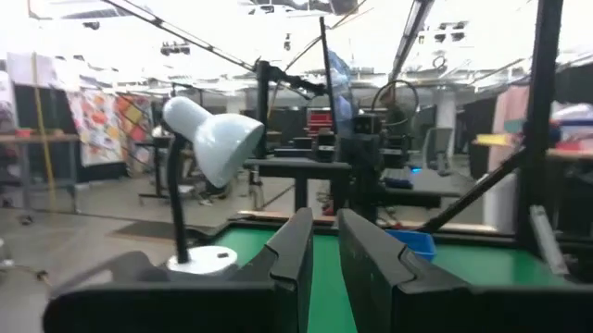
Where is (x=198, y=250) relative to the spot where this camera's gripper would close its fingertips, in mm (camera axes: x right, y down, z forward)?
(-208, 141, 482)

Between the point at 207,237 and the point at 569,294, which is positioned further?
the point at 207,237

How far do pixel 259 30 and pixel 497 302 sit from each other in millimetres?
5013

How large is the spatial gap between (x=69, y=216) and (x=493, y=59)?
6227 mm

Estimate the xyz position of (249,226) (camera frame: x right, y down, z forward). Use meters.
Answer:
(-0.135, 0.155, 0.821)

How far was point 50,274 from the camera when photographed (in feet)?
7.71

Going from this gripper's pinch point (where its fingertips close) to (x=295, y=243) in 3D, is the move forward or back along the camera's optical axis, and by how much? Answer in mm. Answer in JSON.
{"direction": "back", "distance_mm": 34}

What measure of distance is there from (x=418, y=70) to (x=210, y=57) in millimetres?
3334

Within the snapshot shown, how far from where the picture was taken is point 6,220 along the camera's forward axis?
3535 mm

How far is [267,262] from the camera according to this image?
2.60 inches

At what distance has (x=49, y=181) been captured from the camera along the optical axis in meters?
3.91

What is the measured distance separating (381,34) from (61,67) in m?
4.91

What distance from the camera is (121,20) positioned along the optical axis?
4.83 m

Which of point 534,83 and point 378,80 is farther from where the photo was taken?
point 378,80

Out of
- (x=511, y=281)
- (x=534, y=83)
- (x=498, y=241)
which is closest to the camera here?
(x=511, y=281)

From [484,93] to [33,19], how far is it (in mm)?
6567

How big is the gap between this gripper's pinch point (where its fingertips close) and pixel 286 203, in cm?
392.7

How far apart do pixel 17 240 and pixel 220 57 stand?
3499mm

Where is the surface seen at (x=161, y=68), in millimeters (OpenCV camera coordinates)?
(-2317, -1696, 5030)

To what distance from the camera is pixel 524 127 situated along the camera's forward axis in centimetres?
66.1

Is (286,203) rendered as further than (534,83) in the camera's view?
Yes

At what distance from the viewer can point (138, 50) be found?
16.163 ft

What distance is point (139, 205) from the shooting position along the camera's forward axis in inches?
169.59

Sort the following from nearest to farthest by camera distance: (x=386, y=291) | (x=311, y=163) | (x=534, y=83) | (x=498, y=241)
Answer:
(x=386, y=291) → (x=534, y=83) → (x=498, y=241) → (x=311, y=163)

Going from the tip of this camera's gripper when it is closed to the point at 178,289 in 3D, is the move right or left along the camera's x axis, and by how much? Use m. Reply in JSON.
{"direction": "left", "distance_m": 0.024}

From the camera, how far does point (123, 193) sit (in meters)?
5.04

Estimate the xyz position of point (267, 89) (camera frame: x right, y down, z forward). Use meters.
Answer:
(-0.129, -0.326, 1.220)
